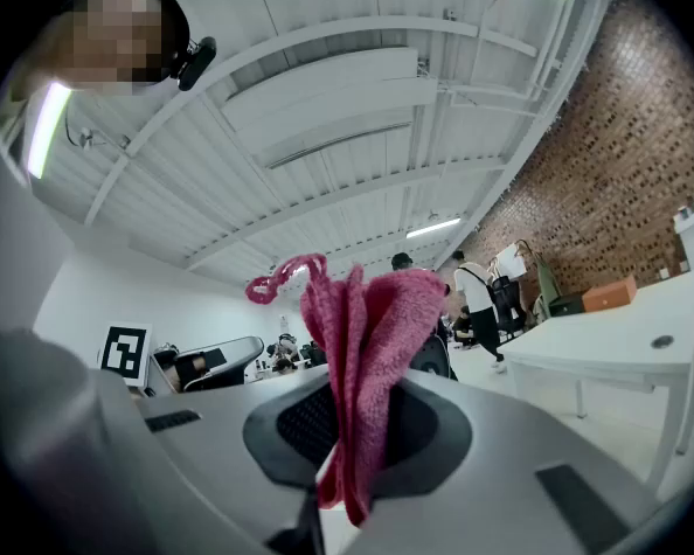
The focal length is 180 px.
Question: Where along the depth axis is the surface at (481, 221), counting from the camera? Tell me briefly.
Answer: It's 3.12 metres away.

Question: camera to the surface at (208, 273) distance pls
Tell me briefly.
Answer: The depth is 3.20 metres.

Question: How much distance separates the camera from the surface at (509, 379)? Tell me briefly.
Answer: Maybe 1.33 metres.

Question: Distance from camera: which is greater, the surface at (389, 240) or the surface at (291, 171)? Tell me briefly.
Answer: My answer is the surface at (389, 240).

Question: What depth does the camera see the surface at (272, 139) at? Tell me briefly.
Answer: Its depth is about 1.19 metres.

Question: Tell me the distance between the camera and the surface at (261, 210). Tell me briefly.
Answer: It's roughly 2.32 metres from the lens.

